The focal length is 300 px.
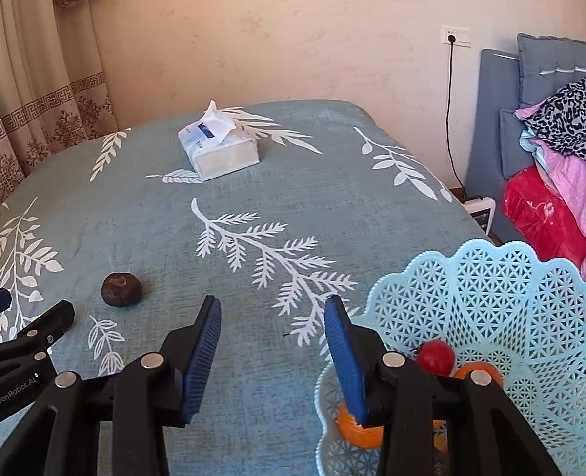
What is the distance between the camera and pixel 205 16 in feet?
2.859

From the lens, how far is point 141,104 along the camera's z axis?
1035 millimetres

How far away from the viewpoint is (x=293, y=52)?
1020 millimetres

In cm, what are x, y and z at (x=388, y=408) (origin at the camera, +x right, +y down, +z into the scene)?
(2.6, 4.4, 6.6)

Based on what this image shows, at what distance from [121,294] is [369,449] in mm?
236

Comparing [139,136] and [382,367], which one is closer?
[382,367]

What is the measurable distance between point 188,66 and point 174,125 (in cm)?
64.4

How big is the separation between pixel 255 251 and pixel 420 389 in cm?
24.2

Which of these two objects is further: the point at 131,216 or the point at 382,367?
the point at 131,216

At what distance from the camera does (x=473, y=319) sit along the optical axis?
0.197 m

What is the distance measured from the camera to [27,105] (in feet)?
1.585

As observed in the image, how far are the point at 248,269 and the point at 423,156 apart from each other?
1393 mm

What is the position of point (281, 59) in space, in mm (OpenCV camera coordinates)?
(-33, -699, 1031)

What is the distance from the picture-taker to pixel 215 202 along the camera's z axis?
0.363m

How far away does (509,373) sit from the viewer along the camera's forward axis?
160 mm

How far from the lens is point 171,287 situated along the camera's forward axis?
10.49 inches

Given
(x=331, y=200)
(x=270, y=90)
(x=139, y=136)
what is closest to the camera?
(x=331, y=200)

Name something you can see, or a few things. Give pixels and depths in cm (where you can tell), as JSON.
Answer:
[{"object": "red fruit", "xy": [435, 356], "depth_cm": 17.2}, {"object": "pale blue lattice plastic basket", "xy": [532, 300]}]
